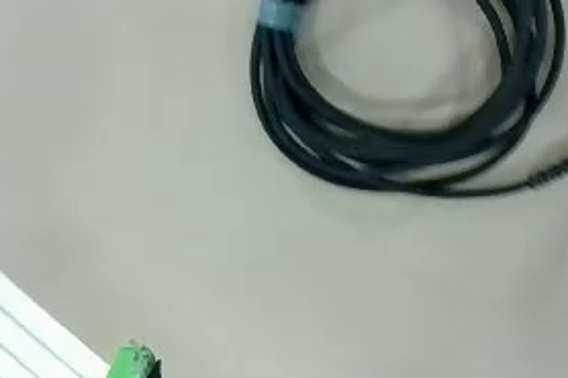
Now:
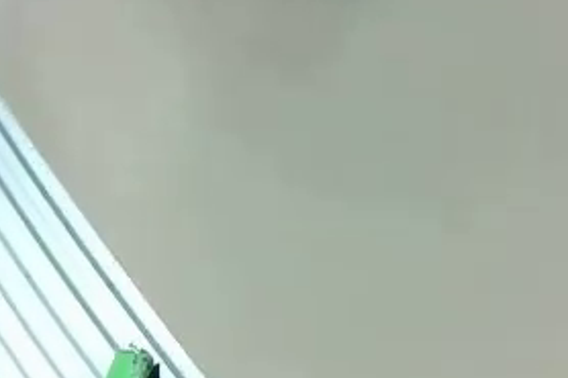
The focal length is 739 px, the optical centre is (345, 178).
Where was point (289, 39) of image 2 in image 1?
[495, 282]
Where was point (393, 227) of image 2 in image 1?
out of view
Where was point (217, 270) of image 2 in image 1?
out of view
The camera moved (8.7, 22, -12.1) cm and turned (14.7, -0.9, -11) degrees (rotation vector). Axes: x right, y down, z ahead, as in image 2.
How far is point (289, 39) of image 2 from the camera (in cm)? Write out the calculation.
Same point in image 1: (495, 282)
Lens distortion: small
Without the rotation = (495, 282) rotated by (-14.7, 0.9, 11) degrees = (476, 518)
Disparity in y = 518 - 39 = 479 px
Pixels from centre = 518 - 178 = 340 px
Depth = (focal length × move down - pixels from centre × move ahead) / disparity = (739 × 22 - 340 × (-12.1)) / 479 = (16258 - (-4114)) / 479 = 20372 / 479 = 42.5 cm
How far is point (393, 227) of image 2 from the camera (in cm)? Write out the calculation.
Same point in image 1: out of view, so can't triangulate
Estimated depth ≈ 40.6 cm
